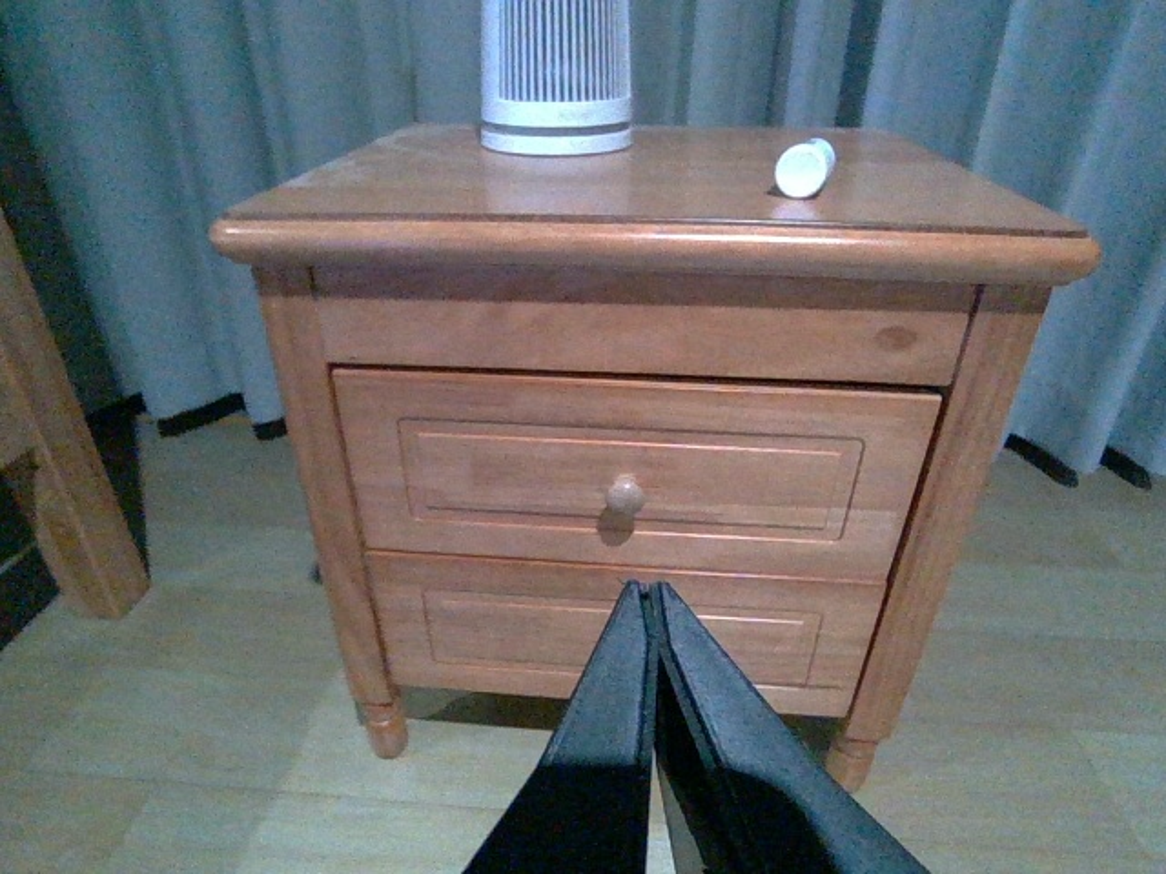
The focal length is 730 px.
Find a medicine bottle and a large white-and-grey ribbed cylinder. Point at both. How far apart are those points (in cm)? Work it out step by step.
Medicine bottle: pixel (802, 164), depth ≈ 43.8 cm
Large white-and-grey ribbed cylinder: pixel (556, 75), depth ≈ 56.1 cm
Gap across the image ≈ 19.4 cm
Depth gap = 56.1 - 43.8 = 12.3 cm
Distance = sqrt(gap across the image^2 + depth gap^2) = sqrt(19.4^2 + 12.3^2) = 23.0 cm
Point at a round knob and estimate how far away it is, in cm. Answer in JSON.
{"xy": [623, 494], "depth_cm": 48.5}
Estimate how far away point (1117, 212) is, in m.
0.902
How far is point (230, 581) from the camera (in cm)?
91.0
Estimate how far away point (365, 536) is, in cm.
54.5
